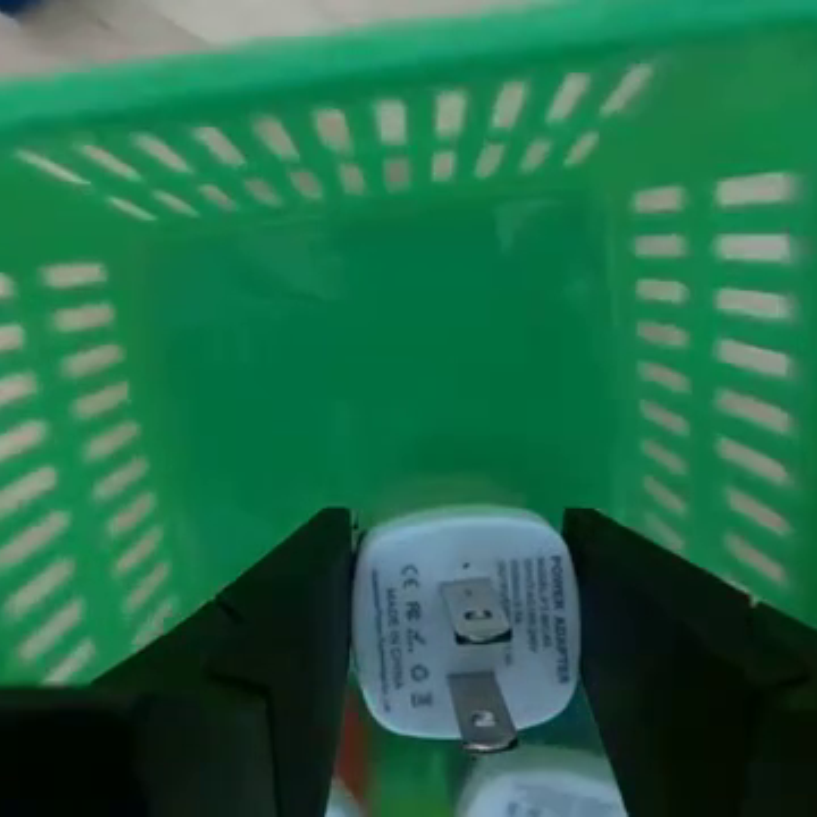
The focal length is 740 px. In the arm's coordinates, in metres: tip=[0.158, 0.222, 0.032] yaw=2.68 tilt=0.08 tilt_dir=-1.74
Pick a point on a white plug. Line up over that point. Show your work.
White plug: pixel (464, 597)
Where the gripper would land: (457, 536)
Error right in the image ≈ 0.000 m
Error up in the image ≈ 0.001 m
Image right, in the arm's axes = (cos(yaw), sin(yaw)) = (cos(2.68), sin(2.68)) = (-0.895, 0.445)
Image up, in the arm's axes = (-sin(yaw), cos(yaw)) = (-0.445, -0.895)
Move = error right × image right + error up × image up = 0.000 × (-0.895, 0.445) + 0.001 × (-0.445, -0.895) = (0.000, -0.001) m
Goal = tip + move = (0.158, 0.222) + (0.000, -0.001) = (0.158, 0.221) m
Length of the move = √(0.000² + (-0.001)²) = 0.001 m
Already lined up (within 0.02 m)? 0.001 < 0.02, so yes
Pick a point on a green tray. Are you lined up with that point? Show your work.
Green tray: pixel (389, 271)
Where the gripper would land: (457, 536)
Error right in the image ≈ -0.010 m
Error up in the image ≈ 0.035 m
Image right, in the arm's axes = (cos(yaw), sin(yaw)) = (cos(2.68), sin(2.68)) = (-0.895, 0.445)
Image up, in the arm's axes = (-sin(yaw), cos(yaw)) = (-0.445, -0.895)
Move = error right × image right + error up × image up = -0.010 × (-0.895, 0.445) + 0.035 × (-0.445, -0.895) = (-0.007, -0.036) m
Goal = tip + move = (0.158, 0.222) + (-0.007, -0.036) = (0.151, 0.186) m
Length of the move = √((-0.007)² + (-0.036)²) = 0.037 m
Lined up (within 0.02 m)? 0.037 ≥ 0.02, so no
